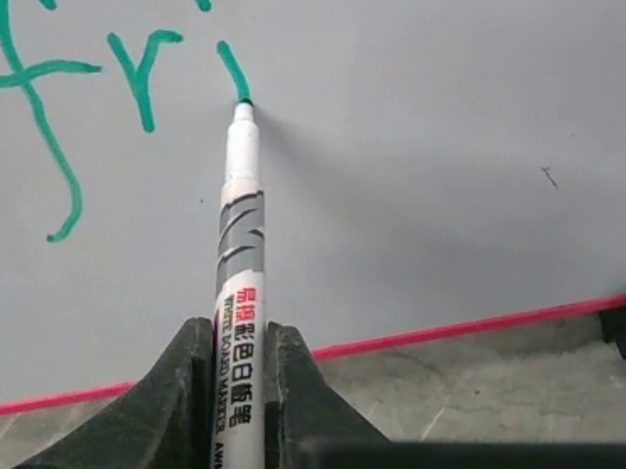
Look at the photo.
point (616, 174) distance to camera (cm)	23
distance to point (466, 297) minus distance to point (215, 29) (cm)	8
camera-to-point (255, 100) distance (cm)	19
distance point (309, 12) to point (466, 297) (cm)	12
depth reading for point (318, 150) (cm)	21
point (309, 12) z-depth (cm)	18
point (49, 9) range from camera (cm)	17
